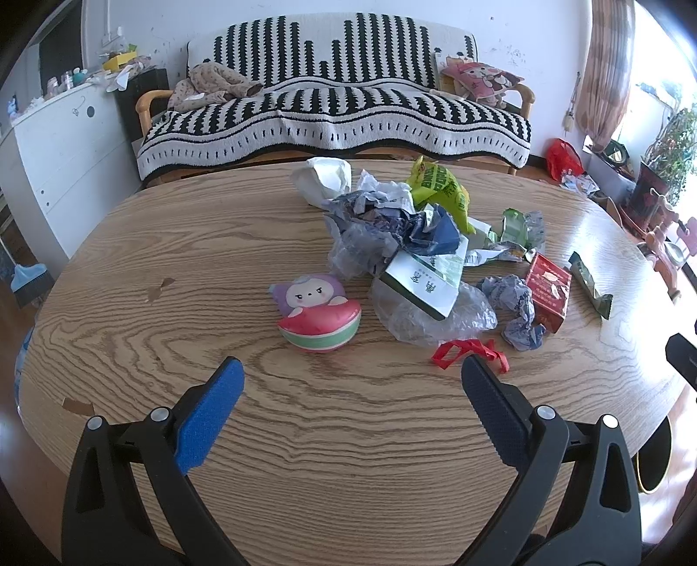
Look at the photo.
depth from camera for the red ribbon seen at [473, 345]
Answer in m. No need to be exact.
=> 0.18m
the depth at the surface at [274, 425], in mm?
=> 165mm
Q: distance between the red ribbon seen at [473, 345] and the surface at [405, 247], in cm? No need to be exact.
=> 9cm
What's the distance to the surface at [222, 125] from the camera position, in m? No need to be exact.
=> 0.73m
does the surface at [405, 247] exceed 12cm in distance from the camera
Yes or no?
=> Yes
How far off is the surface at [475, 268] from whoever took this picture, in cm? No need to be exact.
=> 27cm
